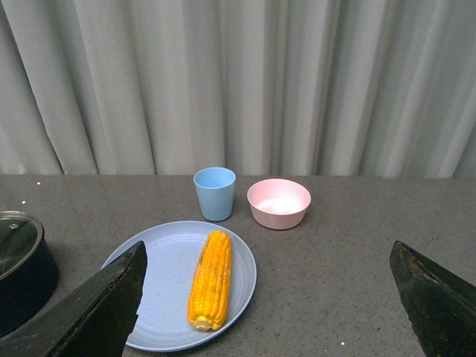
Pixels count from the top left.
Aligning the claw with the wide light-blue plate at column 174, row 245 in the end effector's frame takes 12 cm to the left and 27 cm down.
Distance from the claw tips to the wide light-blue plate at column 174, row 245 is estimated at 42 cm.
